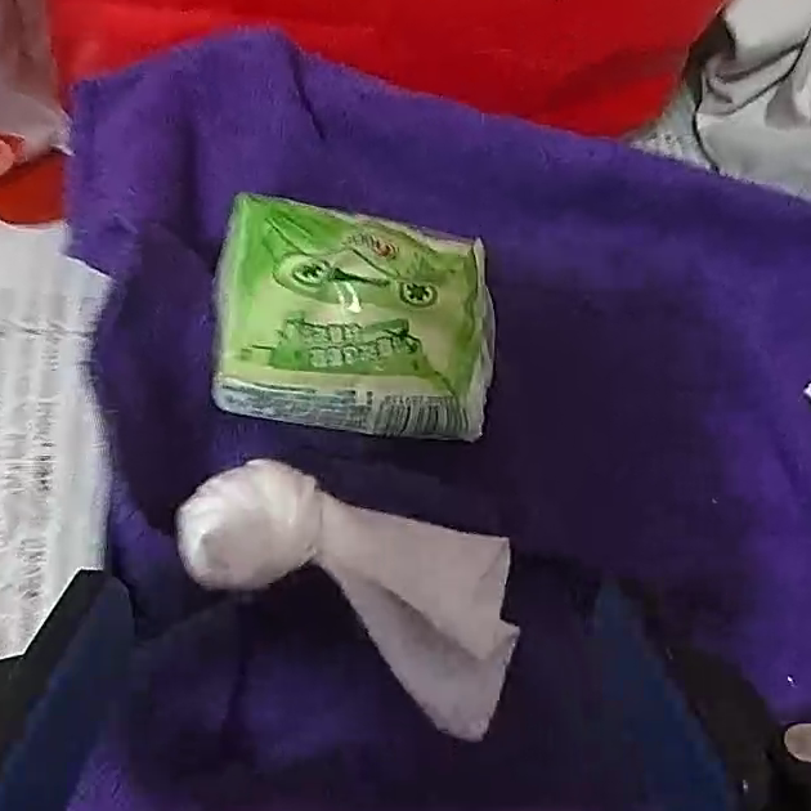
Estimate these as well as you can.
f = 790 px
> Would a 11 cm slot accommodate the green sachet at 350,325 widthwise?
Yes
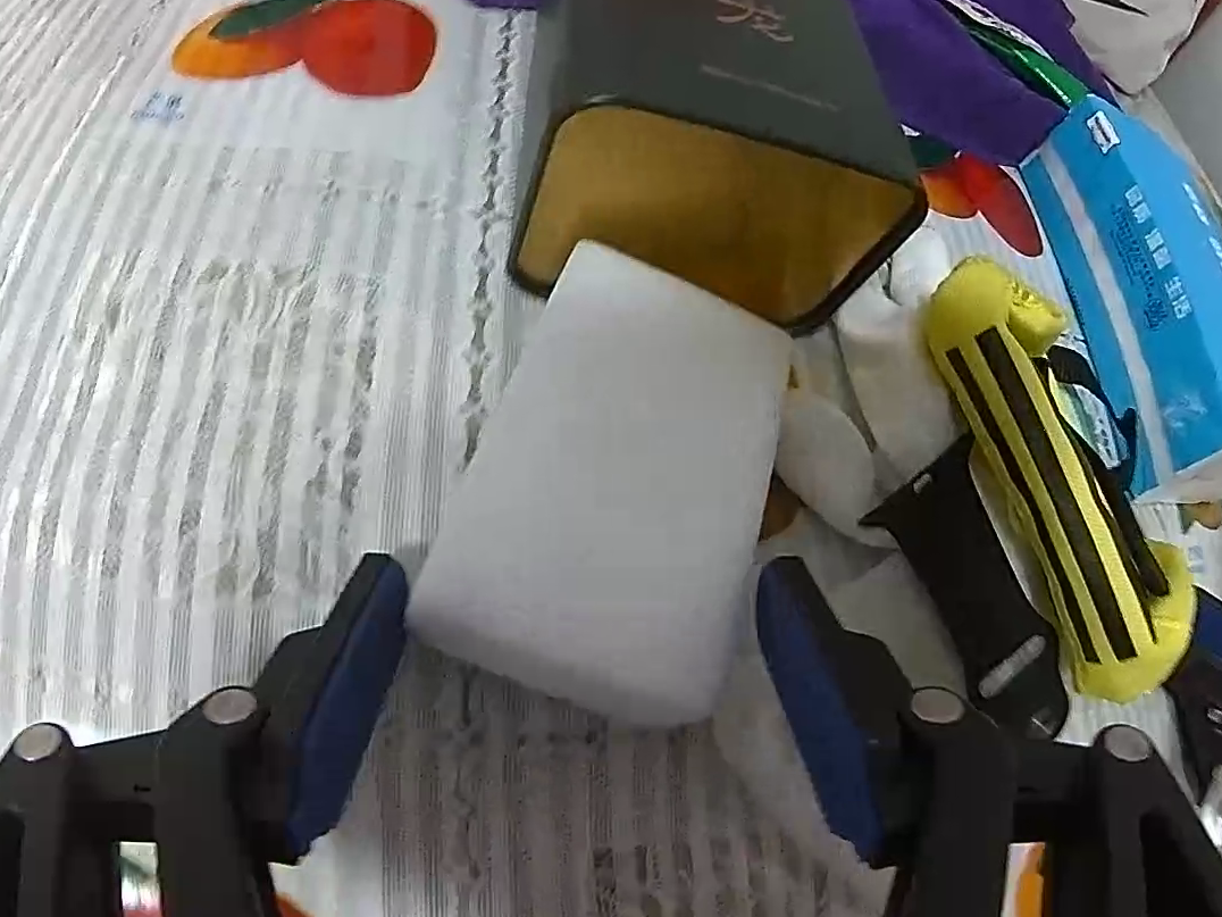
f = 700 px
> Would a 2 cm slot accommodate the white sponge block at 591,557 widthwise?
No
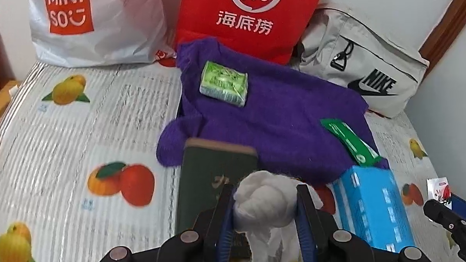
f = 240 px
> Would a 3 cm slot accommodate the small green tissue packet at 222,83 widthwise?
No
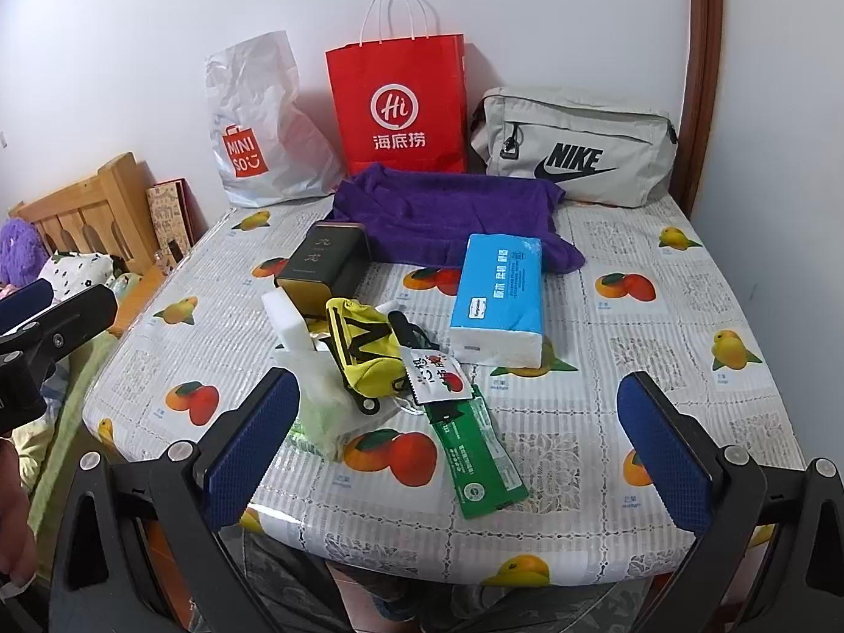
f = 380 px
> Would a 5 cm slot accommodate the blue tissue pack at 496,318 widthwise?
No
